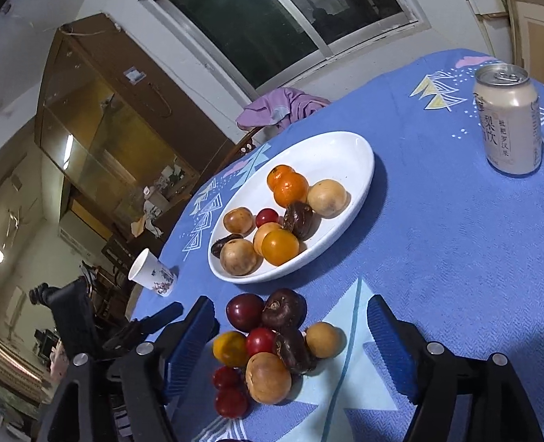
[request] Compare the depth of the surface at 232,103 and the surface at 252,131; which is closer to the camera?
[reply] The surface at 252,131.
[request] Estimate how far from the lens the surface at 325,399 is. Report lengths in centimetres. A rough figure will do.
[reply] Approx. 14 cm.
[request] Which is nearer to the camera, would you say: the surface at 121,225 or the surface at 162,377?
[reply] The surface at 162,377.
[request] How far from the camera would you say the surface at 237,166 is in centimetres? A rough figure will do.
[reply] Approx. 64 cm.
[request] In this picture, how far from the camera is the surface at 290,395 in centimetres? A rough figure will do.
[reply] Approx. 16 cm.
